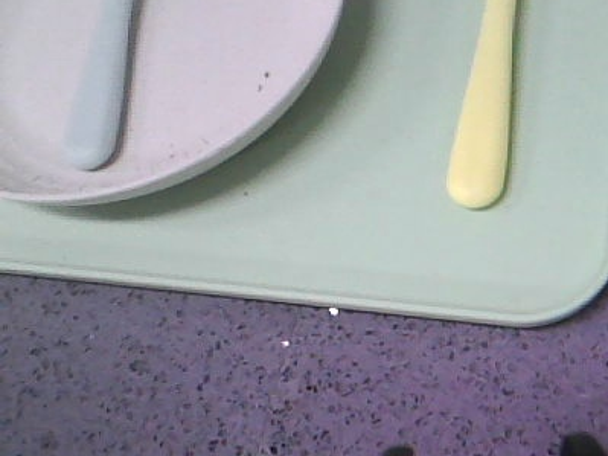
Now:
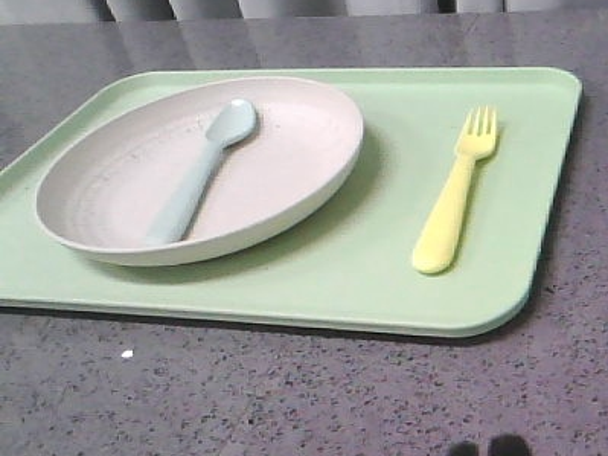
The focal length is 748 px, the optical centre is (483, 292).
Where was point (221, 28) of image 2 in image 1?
out of view
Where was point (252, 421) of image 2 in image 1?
[274, 450]
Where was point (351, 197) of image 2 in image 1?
[344, 55]
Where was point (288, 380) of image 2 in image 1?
[310, 383]
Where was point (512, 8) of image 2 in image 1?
out of view
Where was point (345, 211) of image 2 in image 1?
[339, 82]
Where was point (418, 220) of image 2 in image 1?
[445, 101]
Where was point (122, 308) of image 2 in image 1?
[66, 266]
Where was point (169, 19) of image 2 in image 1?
out of view
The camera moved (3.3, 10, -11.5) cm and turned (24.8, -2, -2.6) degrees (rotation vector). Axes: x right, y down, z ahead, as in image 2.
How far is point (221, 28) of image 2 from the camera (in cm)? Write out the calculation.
In image 1: out of view, so can't triangulate
Depth: about 70.0 cm
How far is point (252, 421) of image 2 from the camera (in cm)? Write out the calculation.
In image 1: (274, 450)
Lens distortion: small
Corrected for the turn = (274, 450) rotated by (-24.8, 2, 2.6) degrees = (244, 833)
Parallax in y = 833 - 421 = 412 px
Pixels from centre = 833 - 292 = 541 px
Depth = (focal length * move down - pixels from centre * move ahead) / parallax = (748 * 10 - 541 * (-11.5)) / 412 = (7480 - (-6221.5)) / 412 = 13701.5 / 412 = 33.3 cm
